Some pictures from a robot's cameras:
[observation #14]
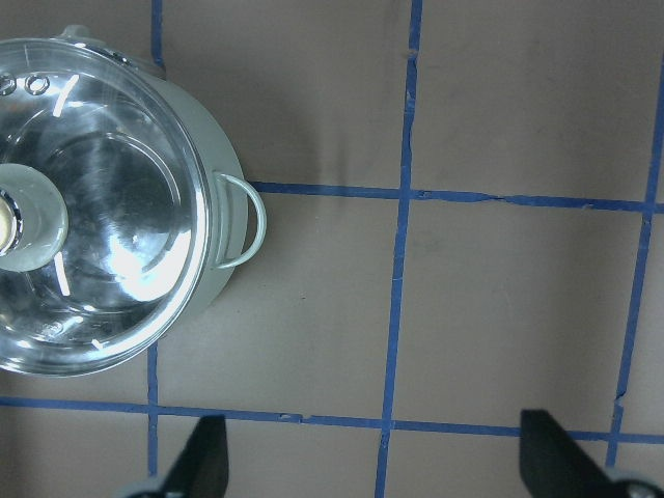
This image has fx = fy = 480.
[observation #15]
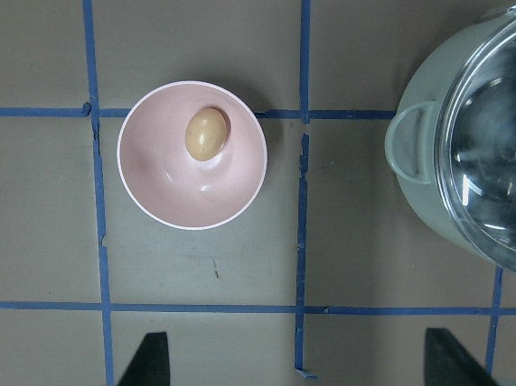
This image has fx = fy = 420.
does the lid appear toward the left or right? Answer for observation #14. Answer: left
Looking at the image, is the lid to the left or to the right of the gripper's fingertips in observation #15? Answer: right
